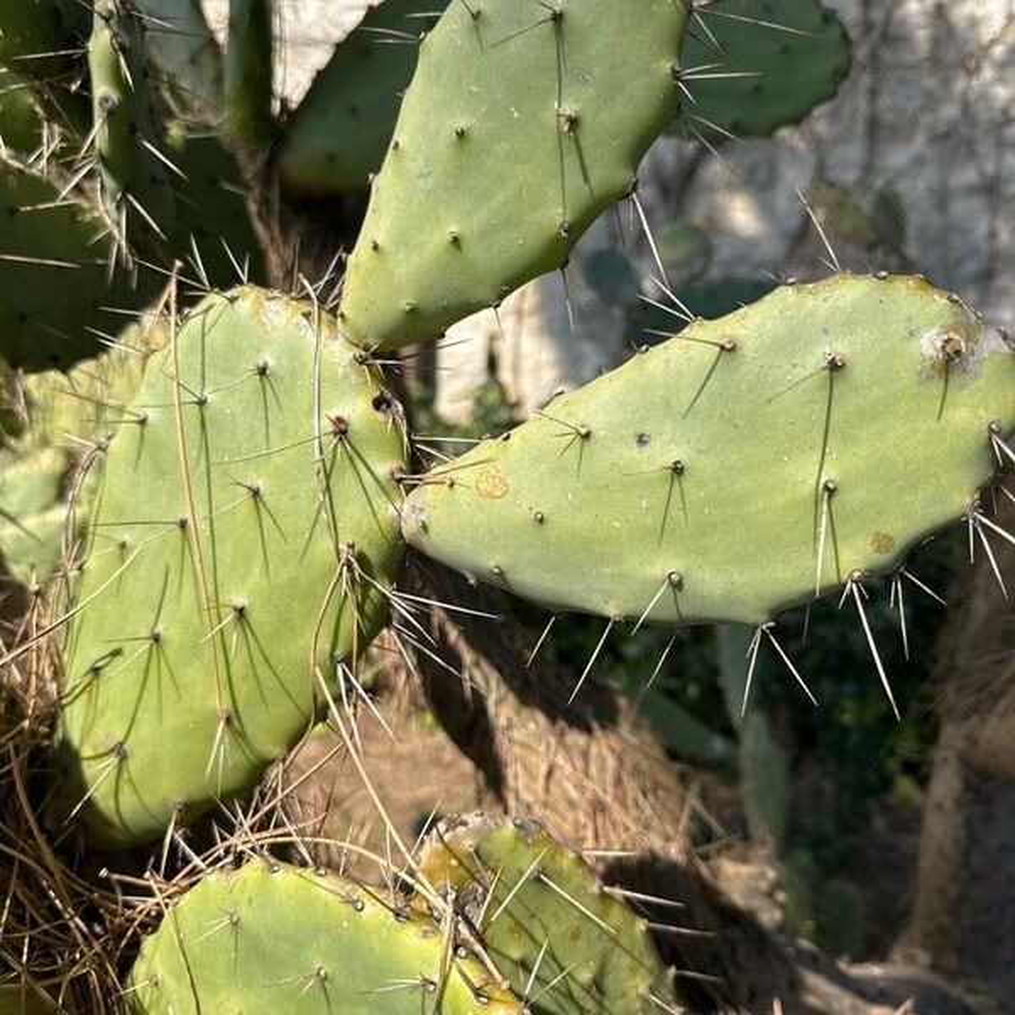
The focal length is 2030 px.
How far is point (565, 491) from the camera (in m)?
0.908
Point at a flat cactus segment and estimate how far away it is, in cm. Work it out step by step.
Location: (224, 562)
Edge pixels: (132, 841), (310, 308)
Size in the image = √((310 - 132)² + (841 - 308)²) = 562 px
Actual size ≈ 27.0 cm
Depth = focal length · actual size / size in the image = 2030 · 27.0 / 562 = 97.5 cm
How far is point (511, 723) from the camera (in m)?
1.277
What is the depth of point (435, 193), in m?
0.954
